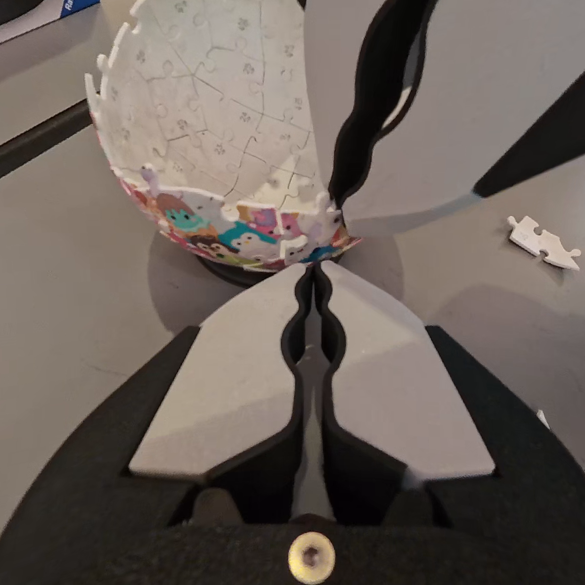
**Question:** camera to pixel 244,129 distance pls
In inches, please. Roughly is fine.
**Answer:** Approx. 8 in

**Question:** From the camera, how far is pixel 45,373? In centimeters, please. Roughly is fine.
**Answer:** Approx. 17 cm

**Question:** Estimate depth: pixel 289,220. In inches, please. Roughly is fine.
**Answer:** Approx. 5 in

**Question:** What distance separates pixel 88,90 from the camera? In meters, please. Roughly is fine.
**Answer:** Approx. 0.13 m

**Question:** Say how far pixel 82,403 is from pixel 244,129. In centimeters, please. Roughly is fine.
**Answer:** Approx. 16 cm

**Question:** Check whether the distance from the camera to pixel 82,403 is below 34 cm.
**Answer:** Yes

